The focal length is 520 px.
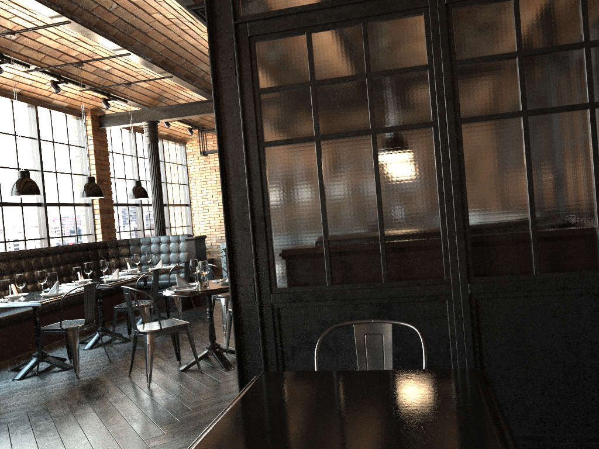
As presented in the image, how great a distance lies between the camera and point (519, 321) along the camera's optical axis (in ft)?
8.81

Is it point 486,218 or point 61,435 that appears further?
point 61,435

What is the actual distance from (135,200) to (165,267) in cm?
404

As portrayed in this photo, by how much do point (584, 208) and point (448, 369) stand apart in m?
1.33

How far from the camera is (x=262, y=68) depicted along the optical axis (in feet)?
9.65

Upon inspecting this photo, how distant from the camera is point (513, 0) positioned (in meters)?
2.63

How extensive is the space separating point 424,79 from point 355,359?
61.6 inches

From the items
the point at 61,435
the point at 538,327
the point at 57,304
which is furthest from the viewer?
the point at 57,304

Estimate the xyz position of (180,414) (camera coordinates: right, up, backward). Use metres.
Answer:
(-0.85, -1.36, -3.71)

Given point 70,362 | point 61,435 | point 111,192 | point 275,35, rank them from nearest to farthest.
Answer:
point 275,35 → point 61,435 → point 70,362 → point 111,192

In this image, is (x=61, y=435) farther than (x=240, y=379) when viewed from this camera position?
Yes

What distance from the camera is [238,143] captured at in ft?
9.79

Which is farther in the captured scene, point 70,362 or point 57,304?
point 57,304

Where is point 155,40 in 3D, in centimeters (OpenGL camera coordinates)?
(-177, 226, -636)

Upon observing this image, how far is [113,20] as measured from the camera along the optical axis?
5572 mm

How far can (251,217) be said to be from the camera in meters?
2.94

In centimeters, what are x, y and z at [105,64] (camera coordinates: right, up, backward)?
(-271, 224, -722)

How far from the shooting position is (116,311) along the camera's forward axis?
20.1ft

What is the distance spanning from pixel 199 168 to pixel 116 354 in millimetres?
8220

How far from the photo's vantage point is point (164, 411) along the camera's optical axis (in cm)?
380

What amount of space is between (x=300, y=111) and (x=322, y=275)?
925 millimetres

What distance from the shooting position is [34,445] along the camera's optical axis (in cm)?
337

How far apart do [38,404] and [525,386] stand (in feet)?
12.0
